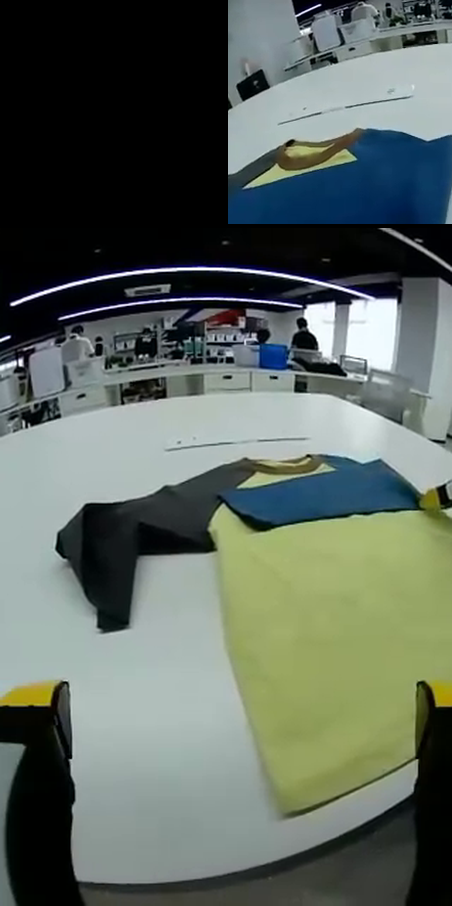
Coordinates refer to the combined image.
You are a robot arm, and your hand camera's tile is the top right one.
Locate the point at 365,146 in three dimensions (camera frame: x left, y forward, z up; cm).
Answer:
(-2.9, 23.7, -3.9)

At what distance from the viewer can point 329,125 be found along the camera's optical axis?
35.4 cm

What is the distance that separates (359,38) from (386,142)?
221.9cm

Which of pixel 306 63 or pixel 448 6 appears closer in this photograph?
pixel 306 63

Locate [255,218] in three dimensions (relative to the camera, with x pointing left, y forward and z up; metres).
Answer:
(0.094, 0.191, -0.096)

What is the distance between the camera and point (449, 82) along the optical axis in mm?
359

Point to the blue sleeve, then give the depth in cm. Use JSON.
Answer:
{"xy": [349, 214], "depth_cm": 15.3}

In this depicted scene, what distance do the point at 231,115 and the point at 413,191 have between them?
104.0cm

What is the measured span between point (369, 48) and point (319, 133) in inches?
80.28

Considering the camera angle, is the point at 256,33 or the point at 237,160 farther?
the point at 256,33

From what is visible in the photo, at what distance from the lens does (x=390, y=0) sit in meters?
5.111

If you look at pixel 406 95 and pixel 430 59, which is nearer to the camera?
pixel 406 95

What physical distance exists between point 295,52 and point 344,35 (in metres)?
0.701

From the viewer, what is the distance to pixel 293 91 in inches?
28.70

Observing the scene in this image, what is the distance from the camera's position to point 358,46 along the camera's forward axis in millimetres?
2260

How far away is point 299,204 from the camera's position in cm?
18.9

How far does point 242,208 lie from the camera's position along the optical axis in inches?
8.50

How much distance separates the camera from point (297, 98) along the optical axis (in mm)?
613
